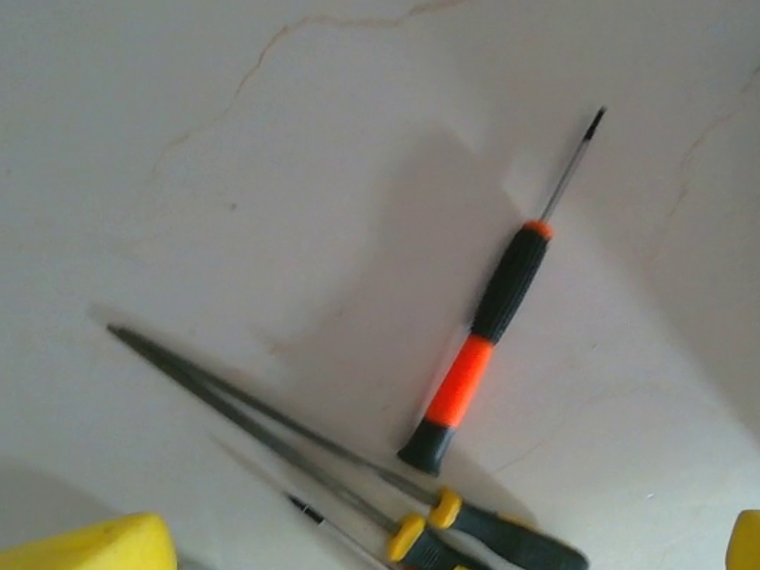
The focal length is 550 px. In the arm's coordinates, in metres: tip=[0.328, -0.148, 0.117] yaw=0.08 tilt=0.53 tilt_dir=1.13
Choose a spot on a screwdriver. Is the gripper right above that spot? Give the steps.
Screwdriver: at (426, 448)
Where the gripper would land: (369, 441)
Error right in the picture ≈ 0.017 m
Error up in the picture ≈ -0.001 m
Picture right, in the arm's axes = (cos(yaw), sin(yaw)) = (cos(0.08), sin(0.08)) = (0.997, 0.080)
Picture up, in the arm's axes = (-sin(yaw), cos(yaw)) = (-0.080, 0.997)
Move = error right × picture right + error up × picture up = 0.017 × (0.997, 0.080) + (-0.001) × (-0.080, 0.997) = (0.017, 0.000) m
Goal = tip + move = (0.328, -0.148) + (0.017, 0.000) = (0.345, -0.148) m
Distance to move = √(0.017² + 0.000²) = 0.017 m
Lined up (within 0.02 m)? 0.017 < 0.02, so yes
